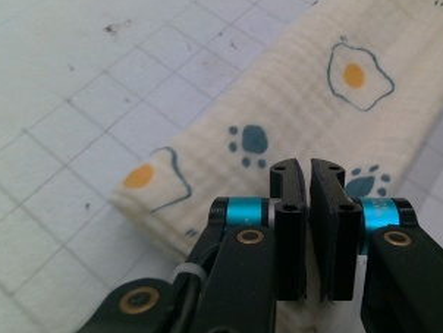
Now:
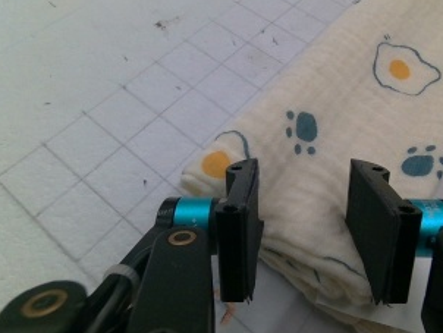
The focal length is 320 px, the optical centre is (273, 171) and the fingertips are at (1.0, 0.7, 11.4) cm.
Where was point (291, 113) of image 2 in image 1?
[234, 128]
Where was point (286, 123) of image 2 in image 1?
[229, 139]
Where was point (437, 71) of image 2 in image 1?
[391, 82]
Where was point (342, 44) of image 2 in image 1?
[292, 50]
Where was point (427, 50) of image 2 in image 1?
[385, 55]
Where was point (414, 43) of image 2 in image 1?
[372, 46]
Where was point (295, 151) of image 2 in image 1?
[243, 164]
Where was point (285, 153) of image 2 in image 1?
[227, 165]
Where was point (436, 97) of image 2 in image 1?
[386, 112]
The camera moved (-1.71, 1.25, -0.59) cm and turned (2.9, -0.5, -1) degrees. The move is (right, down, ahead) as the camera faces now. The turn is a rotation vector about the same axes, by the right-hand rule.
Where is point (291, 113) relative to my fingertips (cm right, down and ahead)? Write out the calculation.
Same point in image 1: (234, 128)
Lens distortion: small
Without the rotation = (234, 128) rotated by (-2.9, 0.5, 1) degrees = (238, 144)
Shift in x = 238 - 291 = -53 px
Pixels from centre = 238 - 273 = -35 px
Depth = (focal length * move right - pixels from centre * move ahead) / shift = (320 * (-1.71) - (-35) * (-0.59)) / (-53) = (-547.2 - 20.65) / (-53) = -567.85 / (-53) = 10.7 cm
Right of the camera = (x - centre x) * depth / focal length = (291 - 273) * 10.7 / 320 = 0.6 cm
Down from the camera = (y - centre y) * depth / focal length = (113 - 171) * 10.7 / 320 = -1.9 cm
From the fingertips = (right, down, depth) - fingertips = (0.6, -1.9, 10.7) - (1.0, 0.7, 11.4) = (-0.4, -2.6, -0.7) cm
Would the fingertips close on that exact spot? no
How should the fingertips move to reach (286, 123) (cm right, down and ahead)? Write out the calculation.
Same point in image 1: (229, 139)
Lens distortion: small
Without the rotation = (229, 139) rotated by (-2.9, 0.5, 1) degrees = (232, 155)
Shift in x = 232 - 286 = -54 px
Pixels from centre = 232 - 273 = -41 px
Depth = (focal length * move right - pixels from centre * move ahead) / shift = (320 * (-1.71) - (-41) * (-0.59)) / (-54) = (-547.2 - 24.19) / (-54) = -571.39 / (-54) = 10.6 cm
Right of the camera = (x - centre x) * depth / focal length = (286 - 273) * 10.6 / 320 = 0.4 cm
Down from the camera = (y - centre y) * depth / focal length = (123 - 171) * 10.6 / 320 = -1.6 cm
From the fingertips = (right, down, depth) - fingertips = (0.4, -1.6, 10.6) - (1.0, 0.7, 11.4) = (-0.6, -2.3, -0.8) cm
Would the fingertips close on that exact spot? no
